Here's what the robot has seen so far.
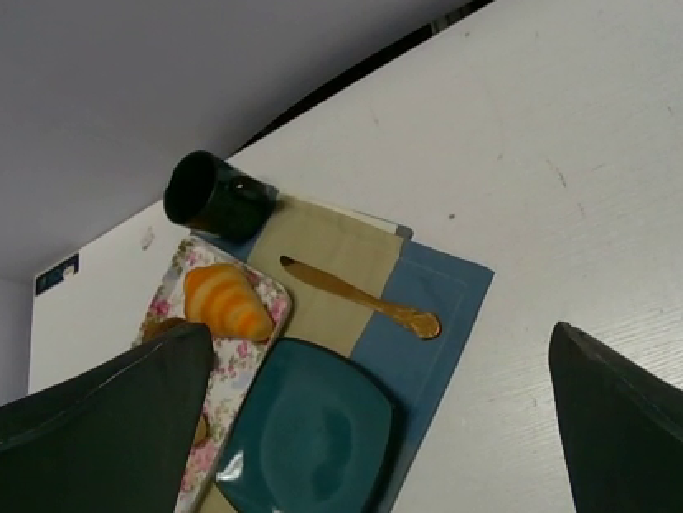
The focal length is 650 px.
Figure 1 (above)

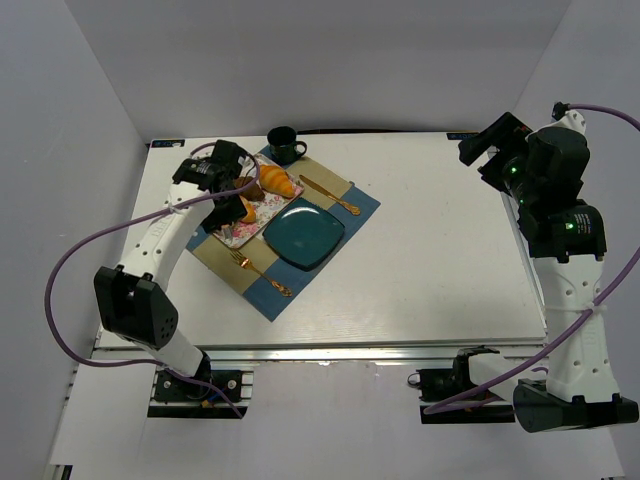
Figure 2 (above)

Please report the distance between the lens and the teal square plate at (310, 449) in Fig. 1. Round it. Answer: 0.62 m
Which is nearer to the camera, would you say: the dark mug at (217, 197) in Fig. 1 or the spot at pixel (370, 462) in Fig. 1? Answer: the spot at pixel (370, 462) in Fig. 1
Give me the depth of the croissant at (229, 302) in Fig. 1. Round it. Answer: 0.72 m
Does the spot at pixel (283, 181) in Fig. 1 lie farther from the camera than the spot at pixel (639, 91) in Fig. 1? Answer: yep
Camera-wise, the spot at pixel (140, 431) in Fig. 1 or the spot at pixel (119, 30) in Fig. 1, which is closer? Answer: the spot at pixel (140, 431) in Fig. 1
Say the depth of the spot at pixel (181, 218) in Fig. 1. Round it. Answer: 0.75 m
